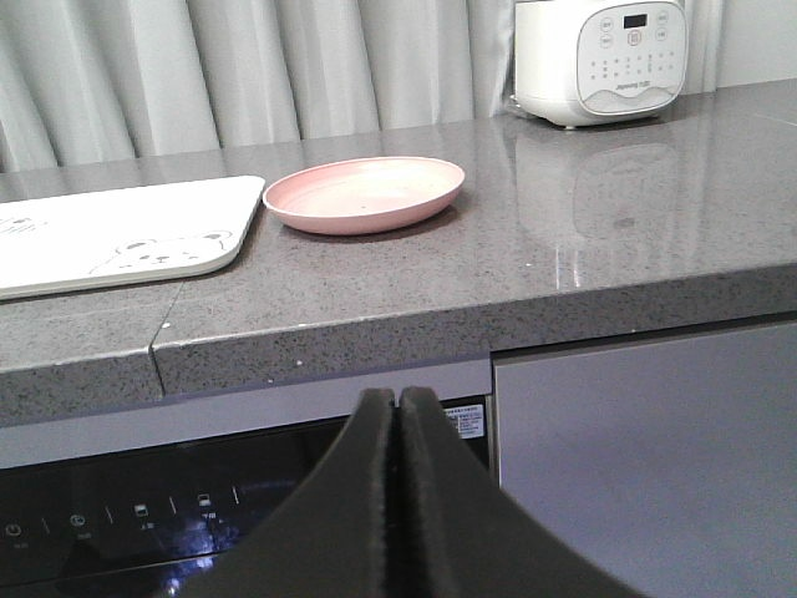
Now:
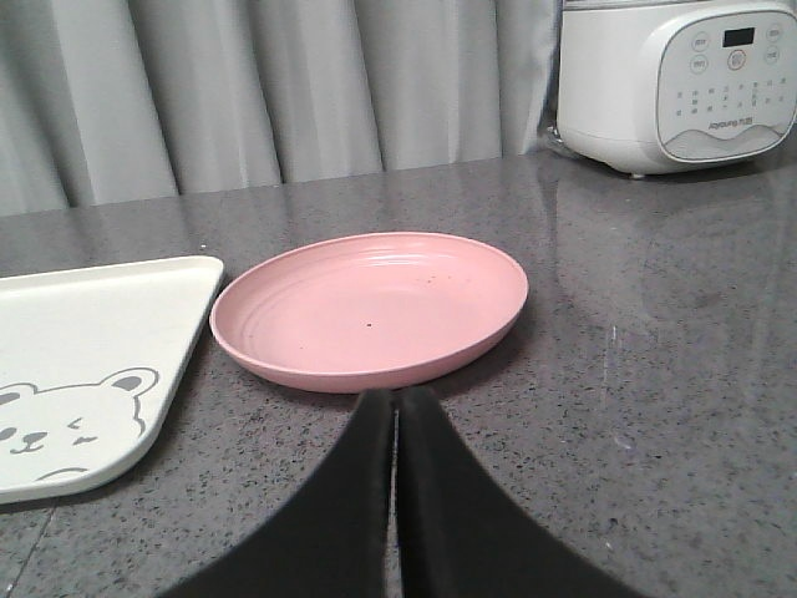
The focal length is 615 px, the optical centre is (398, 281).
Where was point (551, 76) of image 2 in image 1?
[510, 55]
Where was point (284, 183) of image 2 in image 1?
[302, 139]
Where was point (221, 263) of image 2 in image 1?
[262, 179]
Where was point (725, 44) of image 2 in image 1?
[625, 26]
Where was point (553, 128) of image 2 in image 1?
[513, 96]
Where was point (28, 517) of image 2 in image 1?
[170, 285]
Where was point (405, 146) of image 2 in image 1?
[397, 111]
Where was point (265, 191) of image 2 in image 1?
[288, 144]
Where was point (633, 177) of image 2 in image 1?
[566, 129]
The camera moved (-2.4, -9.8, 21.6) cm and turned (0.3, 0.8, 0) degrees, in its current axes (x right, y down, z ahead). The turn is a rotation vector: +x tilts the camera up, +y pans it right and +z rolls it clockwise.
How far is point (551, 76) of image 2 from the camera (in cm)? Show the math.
In image 1: (510, 55)
Lens distortion: small
Corrected for the turn = (510, 55) rotated by (-0.3, -0.8, 0) degrees = (501, 59)
Disparity in x = 501 - 551 = -50 px
Pixels from centre = 501 - 398 = 103 px
Depth = (focal length * move right - pixels from centre * move ahead) / disparity = (615 * (-2.4) - 103 * 21.6) / (-50) = (-1476 - 2224.8) / (-50) = -3700.8 / (-50) = 74.0 cm
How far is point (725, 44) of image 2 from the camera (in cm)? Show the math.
In image 1: (625, 26)
Lens distortion: small
Corrected for the turn = (625, 26) rotated by (-0.3, -0.8, 0) degrees = (615, 31)
Disparity in x = 615 - 725 = -110 px
Pixels from centre = 615 - 398 = 217 px
Depth = (focal length * move right - pixels from centre * move ahead) / disparity = (615 * (-2.4) - 217 * 21.6) / (-110) = (-1476 - 4687.2) / (-110) = -6163.2 / (-110) = 56.0 cm
